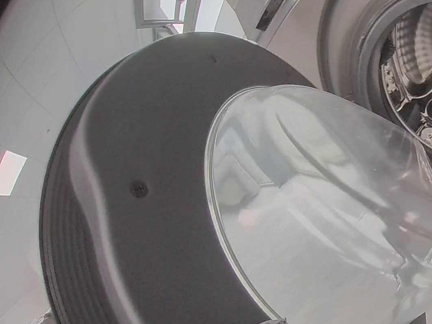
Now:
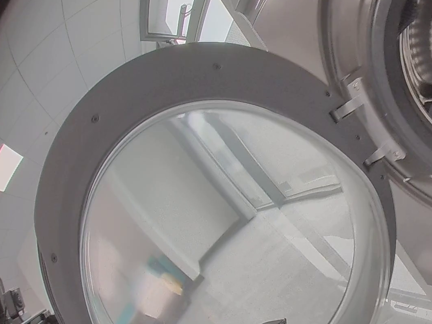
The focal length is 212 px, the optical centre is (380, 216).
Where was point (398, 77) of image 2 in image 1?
[380, 97]
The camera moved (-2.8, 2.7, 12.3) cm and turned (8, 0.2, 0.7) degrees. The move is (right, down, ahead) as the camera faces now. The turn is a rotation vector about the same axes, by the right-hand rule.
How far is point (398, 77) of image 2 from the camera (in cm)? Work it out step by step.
In image 1: (380, 97)
Lens distortion: too large to triangulate
Depth by eye ≈ 26.7 cm
